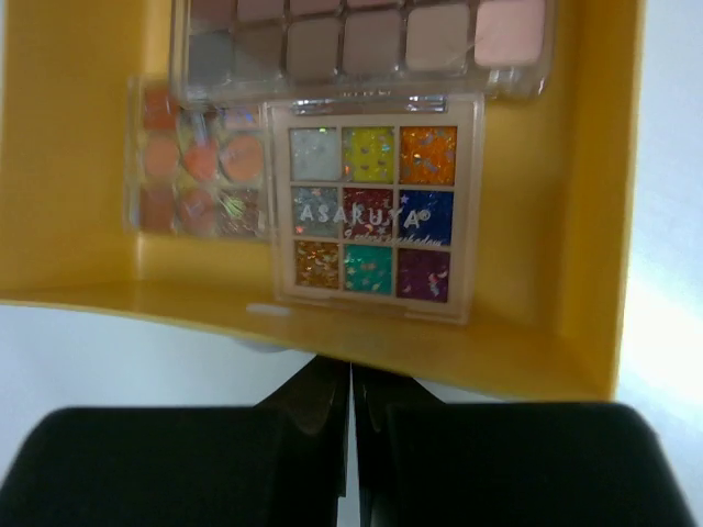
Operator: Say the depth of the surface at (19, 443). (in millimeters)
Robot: 224 mm
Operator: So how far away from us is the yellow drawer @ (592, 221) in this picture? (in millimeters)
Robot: 124 mm
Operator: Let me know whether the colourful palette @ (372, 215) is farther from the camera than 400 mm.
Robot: no
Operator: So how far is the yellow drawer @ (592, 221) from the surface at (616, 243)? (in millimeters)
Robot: 19 mm
